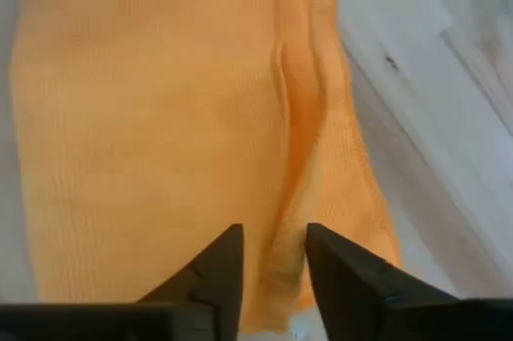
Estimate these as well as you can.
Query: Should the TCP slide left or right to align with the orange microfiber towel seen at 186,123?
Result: left
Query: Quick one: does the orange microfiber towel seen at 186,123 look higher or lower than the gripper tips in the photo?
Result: higher
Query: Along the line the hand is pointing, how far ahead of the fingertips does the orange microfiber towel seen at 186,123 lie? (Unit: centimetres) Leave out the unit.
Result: 6.3
